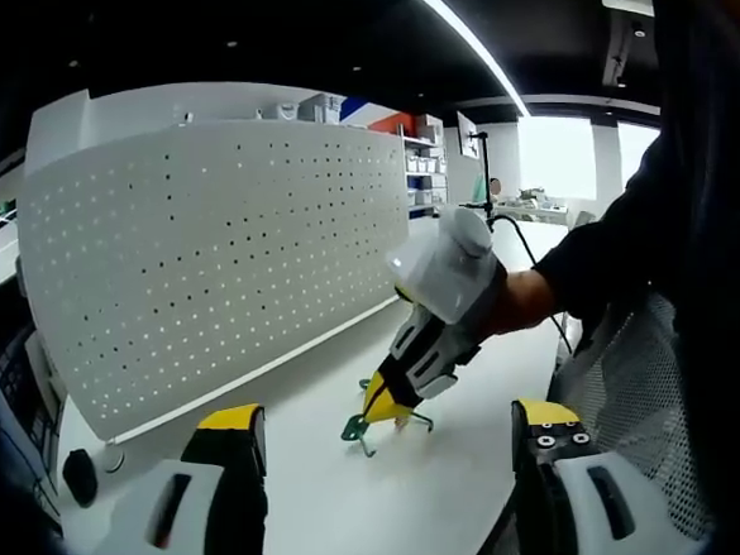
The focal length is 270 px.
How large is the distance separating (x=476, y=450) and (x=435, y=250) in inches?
8.29

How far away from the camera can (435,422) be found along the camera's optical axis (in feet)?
0.87

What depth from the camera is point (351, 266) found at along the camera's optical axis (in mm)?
492

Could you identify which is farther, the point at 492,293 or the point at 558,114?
the point at 558,114

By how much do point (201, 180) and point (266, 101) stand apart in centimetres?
311.8

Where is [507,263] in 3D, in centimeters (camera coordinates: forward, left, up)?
(76.5, -43.4, 4.5)

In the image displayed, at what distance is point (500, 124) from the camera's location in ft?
15.35

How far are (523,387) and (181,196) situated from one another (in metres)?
0.49

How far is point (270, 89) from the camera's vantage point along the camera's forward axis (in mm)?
2464

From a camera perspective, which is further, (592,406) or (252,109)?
(252,109)

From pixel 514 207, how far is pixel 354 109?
2773 millimetres

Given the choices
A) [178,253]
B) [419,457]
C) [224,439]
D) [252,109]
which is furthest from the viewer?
[252,109]

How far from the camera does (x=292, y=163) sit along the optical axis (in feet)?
1.20

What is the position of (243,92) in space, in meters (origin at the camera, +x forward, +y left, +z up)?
(2.251, 1.472, 2.086)

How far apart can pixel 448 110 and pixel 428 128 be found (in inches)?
29.56

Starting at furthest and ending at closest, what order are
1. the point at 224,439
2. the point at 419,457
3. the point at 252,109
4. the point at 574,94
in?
the point at 574,94 → the point at 252,109 → the point at 419,457 → the point at 224,439

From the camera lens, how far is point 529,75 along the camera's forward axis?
2857 mm

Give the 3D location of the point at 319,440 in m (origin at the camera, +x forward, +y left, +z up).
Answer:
(0.256, 0.059, -0.182)

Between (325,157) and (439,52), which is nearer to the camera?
(325,157)

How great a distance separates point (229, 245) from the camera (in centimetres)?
32.1

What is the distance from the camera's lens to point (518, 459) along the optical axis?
0.07m

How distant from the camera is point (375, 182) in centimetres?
50.1

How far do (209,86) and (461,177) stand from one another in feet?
15.90
